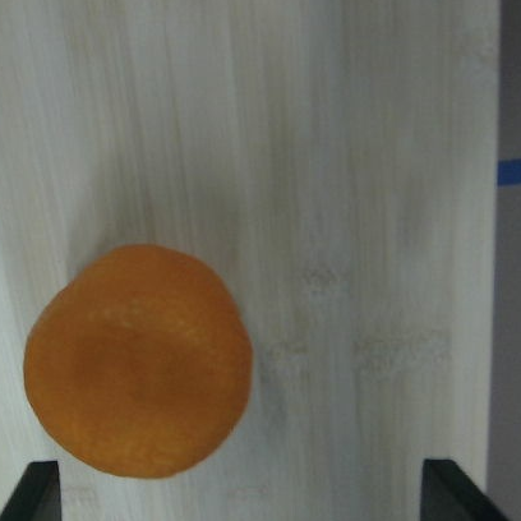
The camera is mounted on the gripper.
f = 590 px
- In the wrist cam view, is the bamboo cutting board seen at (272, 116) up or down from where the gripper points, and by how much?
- 4 inches up
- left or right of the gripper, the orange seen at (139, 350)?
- Left
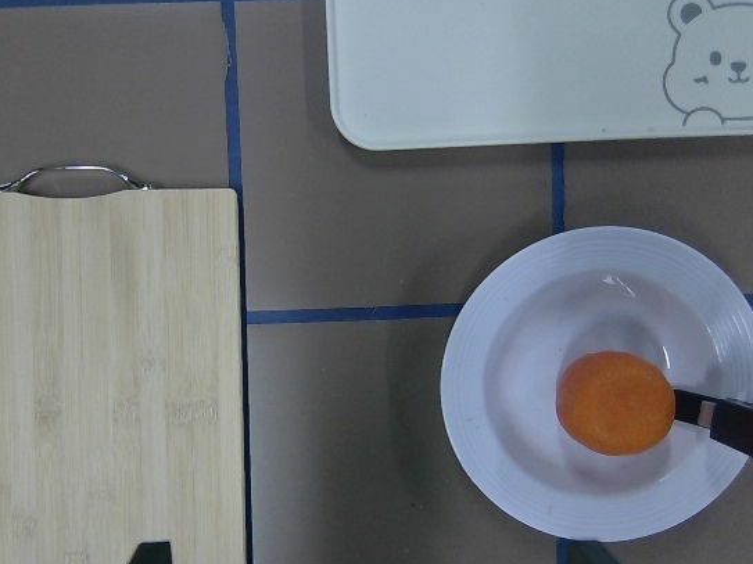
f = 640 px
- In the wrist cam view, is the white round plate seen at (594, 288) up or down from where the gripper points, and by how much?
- 2 inches up
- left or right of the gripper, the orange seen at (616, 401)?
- Right
